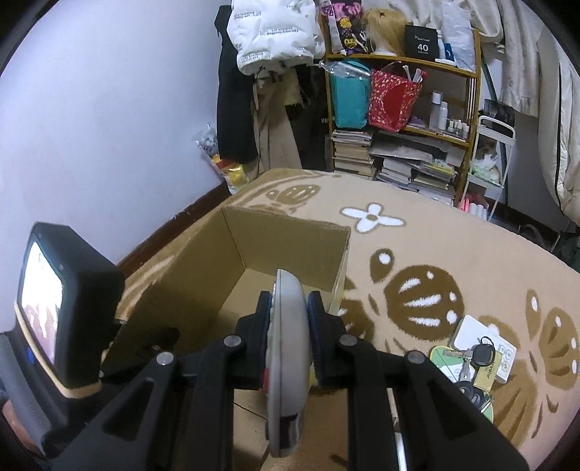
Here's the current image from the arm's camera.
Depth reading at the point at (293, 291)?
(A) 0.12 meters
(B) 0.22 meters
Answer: (A)
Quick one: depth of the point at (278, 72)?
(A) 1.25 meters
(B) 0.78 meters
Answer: (B)
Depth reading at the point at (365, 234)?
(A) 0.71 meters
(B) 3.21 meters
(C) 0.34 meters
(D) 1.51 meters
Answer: (C)
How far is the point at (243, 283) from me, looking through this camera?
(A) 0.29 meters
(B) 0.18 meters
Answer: (A)
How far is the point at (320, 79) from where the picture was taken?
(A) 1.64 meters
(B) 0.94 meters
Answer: (B)
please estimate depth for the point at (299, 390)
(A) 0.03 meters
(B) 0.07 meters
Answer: (B)
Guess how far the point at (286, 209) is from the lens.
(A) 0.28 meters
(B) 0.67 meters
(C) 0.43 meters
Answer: (C)
